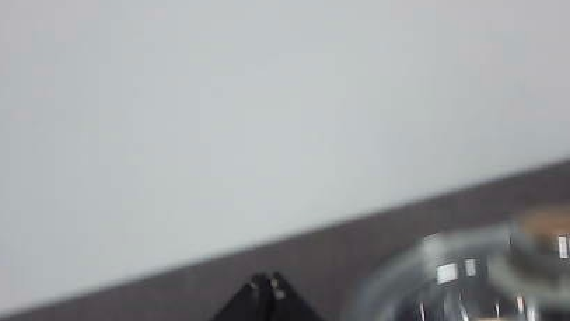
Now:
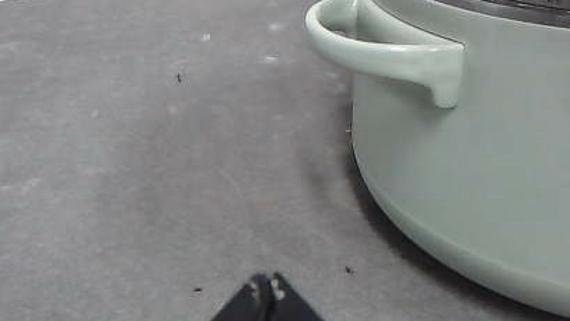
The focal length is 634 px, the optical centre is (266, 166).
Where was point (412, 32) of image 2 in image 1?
out of view
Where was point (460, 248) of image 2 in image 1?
out of view
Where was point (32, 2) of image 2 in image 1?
[54, 309]
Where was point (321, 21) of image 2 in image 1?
out of view
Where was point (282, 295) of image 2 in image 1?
on the gripper
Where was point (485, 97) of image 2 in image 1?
out of view
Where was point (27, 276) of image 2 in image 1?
out of view
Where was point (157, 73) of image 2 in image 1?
out of view
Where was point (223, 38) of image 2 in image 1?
out of view
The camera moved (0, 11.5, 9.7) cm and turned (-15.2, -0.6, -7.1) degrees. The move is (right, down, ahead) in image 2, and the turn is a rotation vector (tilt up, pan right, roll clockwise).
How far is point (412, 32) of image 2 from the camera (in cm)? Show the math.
Match in image 1: out of view, so can't triangulate
Estimated depth ~ 23.4 cm
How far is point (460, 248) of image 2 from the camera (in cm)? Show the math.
Match in image 1: out of view, so can't triangulate
Estimated depth ~ 25.9 cm
